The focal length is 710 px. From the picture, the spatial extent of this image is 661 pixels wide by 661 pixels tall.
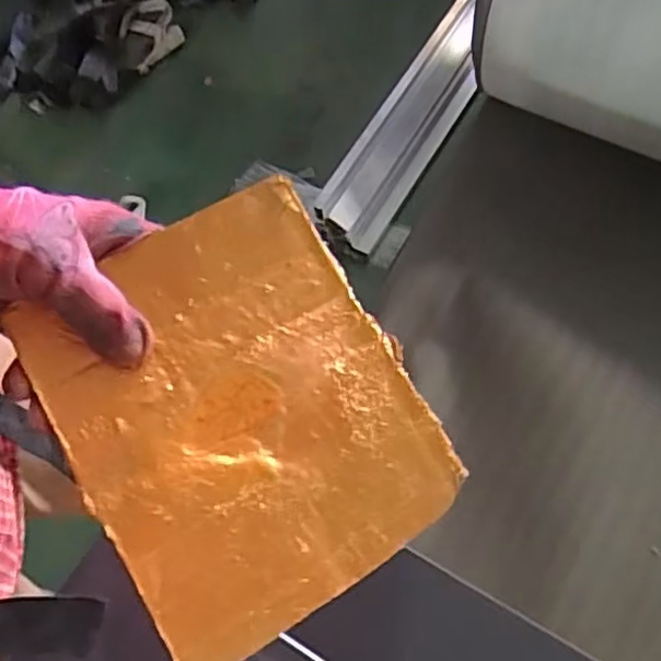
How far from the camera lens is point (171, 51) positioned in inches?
63.37

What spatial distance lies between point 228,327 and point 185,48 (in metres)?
1.452

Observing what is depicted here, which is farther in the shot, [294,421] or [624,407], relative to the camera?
[624,407]

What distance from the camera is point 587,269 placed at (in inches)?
57.18

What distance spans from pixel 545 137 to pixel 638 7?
0.305m

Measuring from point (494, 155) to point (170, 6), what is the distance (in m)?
0.837

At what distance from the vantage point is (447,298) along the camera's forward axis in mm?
1210

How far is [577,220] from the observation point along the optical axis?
4.688 ft

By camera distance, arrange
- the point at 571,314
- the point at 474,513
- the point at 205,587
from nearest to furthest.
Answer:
the point at 205,587 < the point at 474,513 < the point at 571,314

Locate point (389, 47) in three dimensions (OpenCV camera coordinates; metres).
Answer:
(0.135, -0.651, 1.612)

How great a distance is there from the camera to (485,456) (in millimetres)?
1204

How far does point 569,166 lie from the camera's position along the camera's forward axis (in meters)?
1.404

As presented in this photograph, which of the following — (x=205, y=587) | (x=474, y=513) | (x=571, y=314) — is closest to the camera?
(x=205, y=587)

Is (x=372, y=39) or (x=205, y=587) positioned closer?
(x=205, y=587)

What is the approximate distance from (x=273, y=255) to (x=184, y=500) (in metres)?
0.114

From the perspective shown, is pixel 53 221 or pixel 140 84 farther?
pixel 140 84

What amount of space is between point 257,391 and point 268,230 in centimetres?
7.5

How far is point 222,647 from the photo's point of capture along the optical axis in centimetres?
28.7

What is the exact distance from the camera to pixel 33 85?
155.9 centimetres

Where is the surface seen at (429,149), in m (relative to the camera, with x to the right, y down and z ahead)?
(0.212, -0.388, 1.504)

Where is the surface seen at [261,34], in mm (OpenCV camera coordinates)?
(-158, -675, 1611)

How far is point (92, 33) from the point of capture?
1.532 m

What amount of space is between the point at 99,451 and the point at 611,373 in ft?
3.682
